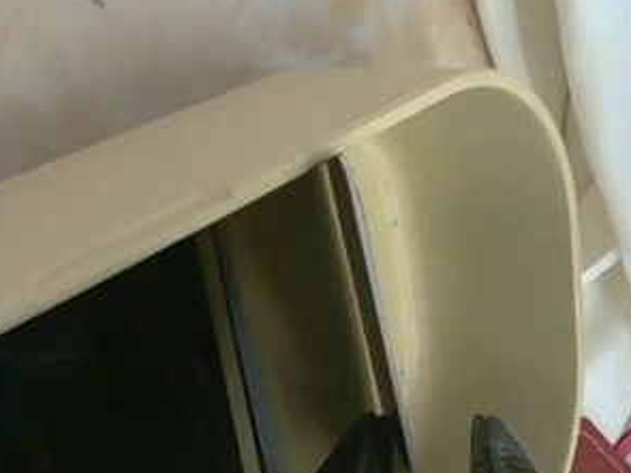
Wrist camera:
what is distance between point 550,95 and point 300,407
Measure in cm. Roughly is fine. Reply in plain English.
=> Straight-line distance, point 550,95 to point 300,407: 10 centimetres.
point 465,144 vs point 486,1, which is further away
Reply in plain English.
=> Between point 486,1 and point 465,144, the one that lies farther from the camera is point 486,1.
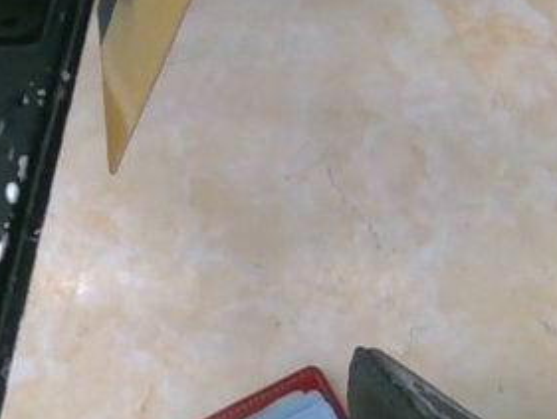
what is distance between point 131,332 and point 228,46
Measure in cm. Roughly is fine. Reply in plain English.
=> Straight-line distance, point 131,332 to point 228,46: 17 centimetres.
point 131,332 vs point 70,100, which is further away
Reply in plain English.
=> Between point 70,100 and point 131,332, the one that lies farther from the camera is point 70,100.
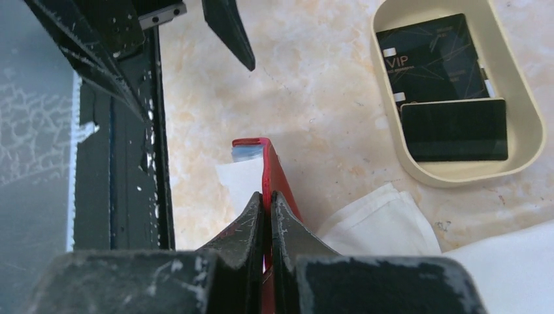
what is distance between point 415,104 and point 395,223
Measure in cm. Roughly is fine. Reply in plain English.
=> Straight-line distance, point 415,104 to point 395,223: 11 centimetres.
point 415,104 vs point 198,89, which is further away
Reply in plain English.
=> Between point 198,89 and point 415,104, the one that lies farther from the camera is point 198,89.
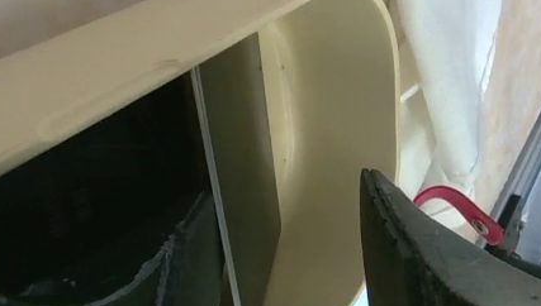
what is distance between point 447,287 and point 161,252
Measure in cm. Roughly is fine. Reply in plain English.
=> Straight-line distance, point 447,287 to point 161,252: 4 centimetres.
point 180,218 vs point 240,142, which is further away
Reply in plain English.
=> Between point 240,142 and point 180,218, the one that lies farther from the camera is point 240,142.
